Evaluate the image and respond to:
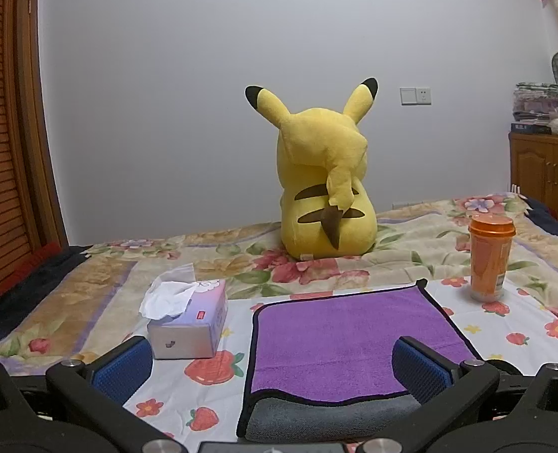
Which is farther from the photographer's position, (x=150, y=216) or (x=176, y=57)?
(x=150, y=216)

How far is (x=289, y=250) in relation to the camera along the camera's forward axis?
35.91 inches

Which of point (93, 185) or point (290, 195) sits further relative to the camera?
point (93, 185)

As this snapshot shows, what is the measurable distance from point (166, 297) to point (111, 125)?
1554mm

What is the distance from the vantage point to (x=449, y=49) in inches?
66.84

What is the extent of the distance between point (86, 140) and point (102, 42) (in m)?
0.539

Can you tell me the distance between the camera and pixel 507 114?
5.817 feet

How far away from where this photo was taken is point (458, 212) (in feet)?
3.569

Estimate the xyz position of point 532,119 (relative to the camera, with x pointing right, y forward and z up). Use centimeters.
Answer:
(134.6, 159.7, 59.6)

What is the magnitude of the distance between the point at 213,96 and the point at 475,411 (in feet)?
6.055

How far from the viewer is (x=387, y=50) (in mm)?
1710

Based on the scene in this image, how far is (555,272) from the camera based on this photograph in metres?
0.642

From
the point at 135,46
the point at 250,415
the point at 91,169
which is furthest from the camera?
the point at 91,169

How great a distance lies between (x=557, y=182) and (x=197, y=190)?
71.51 inches

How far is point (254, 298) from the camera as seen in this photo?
0.662 metres

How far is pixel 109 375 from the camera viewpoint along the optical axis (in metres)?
0.104

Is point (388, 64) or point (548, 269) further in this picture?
point (388, 64)

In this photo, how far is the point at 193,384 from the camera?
426 mm

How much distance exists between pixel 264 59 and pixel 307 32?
10.06 inches

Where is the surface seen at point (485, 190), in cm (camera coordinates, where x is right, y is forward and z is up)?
(117.5, 189.4, 22.4)

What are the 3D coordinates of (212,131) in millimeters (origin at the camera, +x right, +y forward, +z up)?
(-327, 1790, 475)

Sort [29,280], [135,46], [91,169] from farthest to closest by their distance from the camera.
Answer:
1. [91,169]
2. [135,46]
3. [29,280]

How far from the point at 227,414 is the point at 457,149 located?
6.243 ft
